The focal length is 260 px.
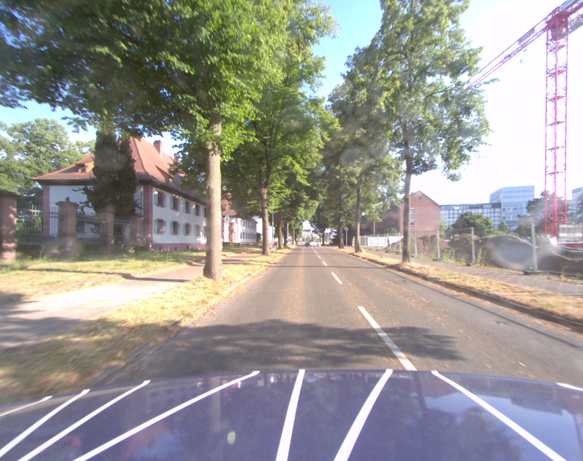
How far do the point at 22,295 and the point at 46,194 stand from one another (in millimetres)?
27085

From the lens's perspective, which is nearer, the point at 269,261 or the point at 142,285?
the point at 142,285

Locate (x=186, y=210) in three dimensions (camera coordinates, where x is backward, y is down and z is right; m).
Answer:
(-35.03, -2.58, -13.82)

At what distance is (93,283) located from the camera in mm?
8506

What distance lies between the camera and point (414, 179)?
16.3 m

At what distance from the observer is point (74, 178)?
26.5 meters

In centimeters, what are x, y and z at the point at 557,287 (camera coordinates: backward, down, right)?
(-785, 182, 855)

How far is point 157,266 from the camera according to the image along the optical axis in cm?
1301

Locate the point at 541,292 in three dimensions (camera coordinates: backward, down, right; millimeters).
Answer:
(-7125, 1811, 7274)

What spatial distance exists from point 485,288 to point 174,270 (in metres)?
12.8

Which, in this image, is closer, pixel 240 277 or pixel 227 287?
pixel 227 287

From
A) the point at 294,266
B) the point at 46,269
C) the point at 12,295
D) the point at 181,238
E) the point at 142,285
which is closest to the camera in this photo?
the point at 12,295

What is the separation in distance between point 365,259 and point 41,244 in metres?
22.1

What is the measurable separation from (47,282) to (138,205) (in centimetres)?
1669

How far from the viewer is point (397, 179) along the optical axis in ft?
75.0

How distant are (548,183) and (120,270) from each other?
66367mm

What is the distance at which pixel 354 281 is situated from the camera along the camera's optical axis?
1030 centimetres

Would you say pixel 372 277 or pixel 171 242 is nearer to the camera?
pixel 372 277

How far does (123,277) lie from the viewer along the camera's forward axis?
972 cm

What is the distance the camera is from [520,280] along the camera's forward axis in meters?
9.24

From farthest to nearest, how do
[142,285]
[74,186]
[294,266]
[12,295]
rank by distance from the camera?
[74,186]
[294,266]
[142,285]
[12,295]

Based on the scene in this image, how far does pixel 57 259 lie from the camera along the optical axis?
14.7 meters

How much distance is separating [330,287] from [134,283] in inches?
272
